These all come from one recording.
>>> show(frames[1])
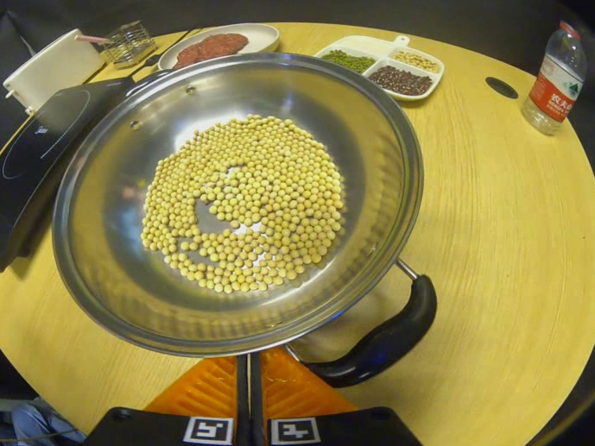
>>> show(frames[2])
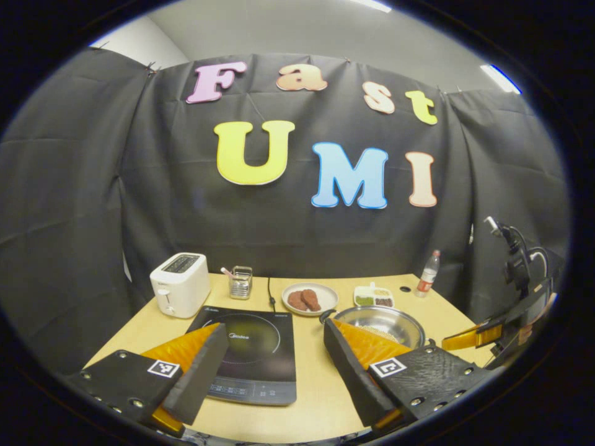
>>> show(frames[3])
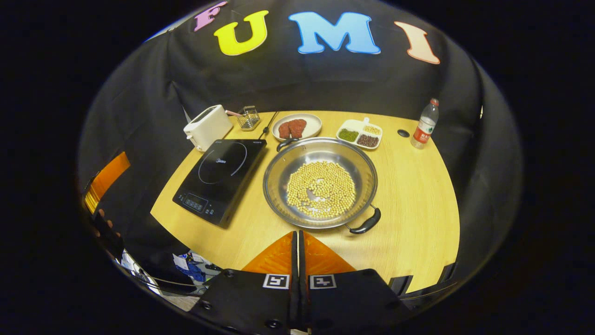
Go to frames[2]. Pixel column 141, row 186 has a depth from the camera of 74.2cm.
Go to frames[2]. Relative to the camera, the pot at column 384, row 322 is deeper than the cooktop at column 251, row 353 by 16.9cm.
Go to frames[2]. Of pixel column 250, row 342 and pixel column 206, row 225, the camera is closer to pixel column 250, row 342.
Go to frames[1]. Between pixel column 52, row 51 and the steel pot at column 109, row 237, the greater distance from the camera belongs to pixel column 52, row 51.
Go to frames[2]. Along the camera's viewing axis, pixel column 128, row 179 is 72.0cm out.
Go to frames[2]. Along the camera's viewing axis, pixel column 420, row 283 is 73.4cm out.
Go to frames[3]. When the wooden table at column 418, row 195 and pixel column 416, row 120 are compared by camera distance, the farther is pixel column 416, row 120.
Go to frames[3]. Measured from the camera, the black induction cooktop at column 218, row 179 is 41.6cm away.
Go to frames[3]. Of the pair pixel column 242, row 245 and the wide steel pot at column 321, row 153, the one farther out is the wide steel pot at column 321, row 153.
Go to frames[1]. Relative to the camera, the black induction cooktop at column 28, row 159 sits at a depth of 23.9cm.
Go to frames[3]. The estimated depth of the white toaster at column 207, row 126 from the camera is 55.4cm.
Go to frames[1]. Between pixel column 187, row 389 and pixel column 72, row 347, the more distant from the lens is pixel column 72, row 347.
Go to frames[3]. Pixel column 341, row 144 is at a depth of 39.3cm.
